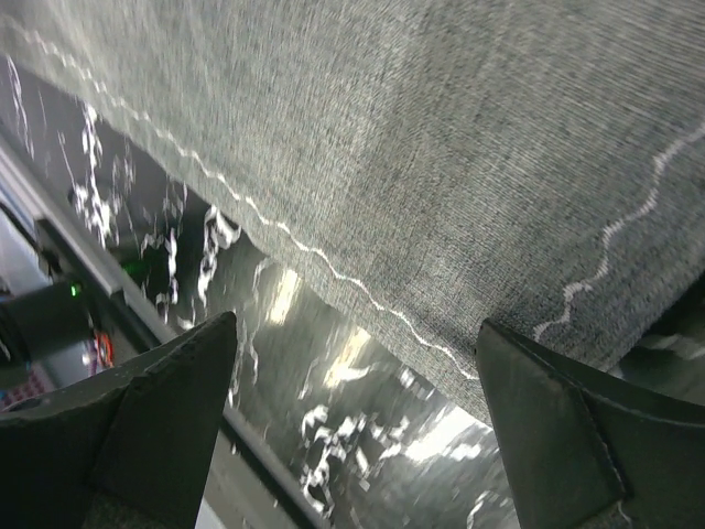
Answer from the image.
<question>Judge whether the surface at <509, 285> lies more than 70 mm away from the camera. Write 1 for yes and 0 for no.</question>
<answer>1</answer>
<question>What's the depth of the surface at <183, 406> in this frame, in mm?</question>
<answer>106 mm</answer>
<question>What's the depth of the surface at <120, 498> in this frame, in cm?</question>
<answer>7.9 cm</answer>
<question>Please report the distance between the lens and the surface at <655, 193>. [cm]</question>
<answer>10.5 cm</answer>
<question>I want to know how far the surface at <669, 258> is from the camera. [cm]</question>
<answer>10.7 cm</answer>
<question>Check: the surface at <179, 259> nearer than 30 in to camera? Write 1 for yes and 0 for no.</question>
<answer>1</answer>
